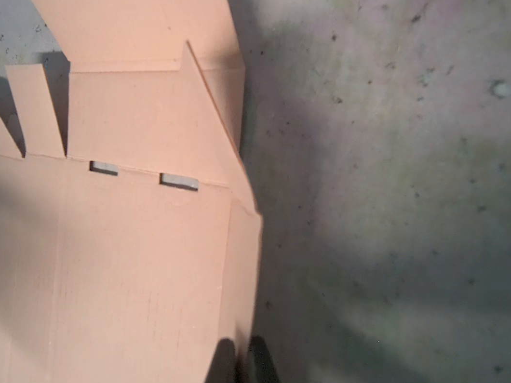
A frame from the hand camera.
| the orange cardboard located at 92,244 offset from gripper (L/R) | 3 in left. |
